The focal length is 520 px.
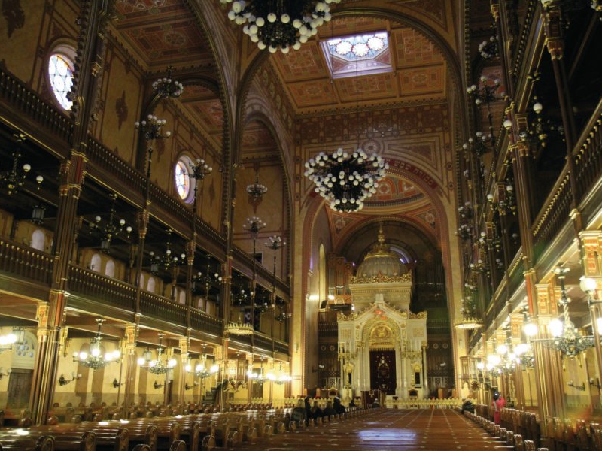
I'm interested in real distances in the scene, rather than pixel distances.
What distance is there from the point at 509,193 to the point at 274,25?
6.70 meters

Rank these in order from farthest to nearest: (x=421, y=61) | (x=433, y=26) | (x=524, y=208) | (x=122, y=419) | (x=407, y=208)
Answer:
1. (x=407, y=208)
2. (x=421, y=61)
3. (x=433, y=26)
4. (x=122, y=419)
5. (x=524, y=208)

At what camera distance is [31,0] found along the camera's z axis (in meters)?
15.6

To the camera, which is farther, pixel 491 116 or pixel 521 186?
pixel 491 116

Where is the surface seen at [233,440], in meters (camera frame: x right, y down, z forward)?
(-0.82, 2.63, 6.42)

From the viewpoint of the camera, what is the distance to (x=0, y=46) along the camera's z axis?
47.4ft

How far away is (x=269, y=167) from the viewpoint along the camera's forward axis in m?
31.4

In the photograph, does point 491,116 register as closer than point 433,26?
Yes

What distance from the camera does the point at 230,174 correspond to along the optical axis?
21475 mm

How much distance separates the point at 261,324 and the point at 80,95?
69.9ft

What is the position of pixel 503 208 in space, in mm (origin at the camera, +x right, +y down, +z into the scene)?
(4680, -391, 11991)

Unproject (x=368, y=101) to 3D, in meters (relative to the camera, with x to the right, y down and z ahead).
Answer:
(3.72, -6.87, 28.80)

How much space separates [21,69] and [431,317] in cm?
2668

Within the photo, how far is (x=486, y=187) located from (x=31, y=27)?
14265mm

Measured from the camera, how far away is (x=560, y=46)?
7.82m

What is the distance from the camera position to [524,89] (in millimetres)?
9633

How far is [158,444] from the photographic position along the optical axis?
8314mm

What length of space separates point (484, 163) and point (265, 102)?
435 inches

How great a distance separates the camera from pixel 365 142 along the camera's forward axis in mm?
29145

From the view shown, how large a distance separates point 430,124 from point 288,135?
25.9 ft

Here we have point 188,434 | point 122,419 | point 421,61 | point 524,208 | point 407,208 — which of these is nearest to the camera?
point 188,434

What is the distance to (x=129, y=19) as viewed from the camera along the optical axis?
19960 millimetres
